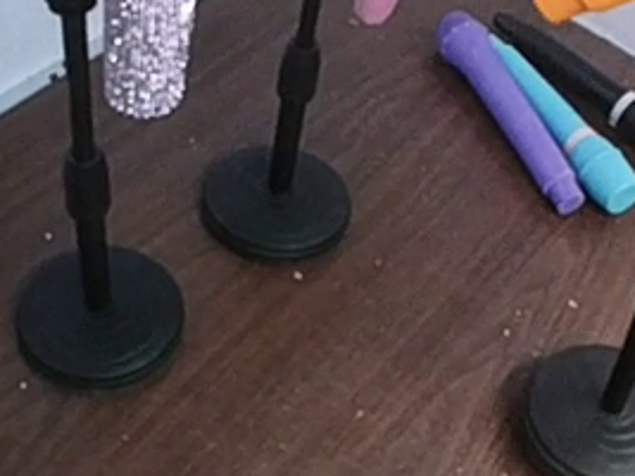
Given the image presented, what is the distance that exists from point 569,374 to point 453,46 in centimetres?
35.0

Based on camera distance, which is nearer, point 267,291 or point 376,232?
point 267,291

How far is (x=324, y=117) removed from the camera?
67.5 cm

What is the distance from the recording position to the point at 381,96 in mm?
707

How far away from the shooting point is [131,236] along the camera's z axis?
55.8 cm

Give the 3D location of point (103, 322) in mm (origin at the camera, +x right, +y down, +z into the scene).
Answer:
(-134, 51, 488)

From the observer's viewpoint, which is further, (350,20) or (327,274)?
(350,20)

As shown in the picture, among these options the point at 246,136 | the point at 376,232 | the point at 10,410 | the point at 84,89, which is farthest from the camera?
the point at 246,136

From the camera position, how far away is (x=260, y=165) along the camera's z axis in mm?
600

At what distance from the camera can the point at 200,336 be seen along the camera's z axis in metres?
0.51

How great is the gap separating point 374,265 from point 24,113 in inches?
12.37

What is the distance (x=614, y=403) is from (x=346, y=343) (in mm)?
180

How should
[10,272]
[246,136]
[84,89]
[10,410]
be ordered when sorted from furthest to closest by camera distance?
[246,136], [10,272], [10,410], [84,89]

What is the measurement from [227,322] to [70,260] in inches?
4.47

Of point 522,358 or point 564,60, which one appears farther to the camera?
point 564,60

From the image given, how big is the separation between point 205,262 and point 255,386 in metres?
0.10

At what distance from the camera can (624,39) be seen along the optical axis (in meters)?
0.91

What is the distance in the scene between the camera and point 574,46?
83.0cm

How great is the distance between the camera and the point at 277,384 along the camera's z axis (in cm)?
49.5

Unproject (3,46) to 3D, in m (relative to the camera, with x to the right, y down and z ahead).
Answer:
(-0.263, -0.169, 0.636)

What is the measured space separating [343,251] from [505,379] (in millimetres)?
147

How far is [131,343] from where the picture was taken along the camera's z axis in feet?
1.58

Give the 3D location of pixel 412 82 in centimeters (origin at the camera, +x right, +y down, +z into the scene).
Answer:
(8.7, -14.4, 72.9)
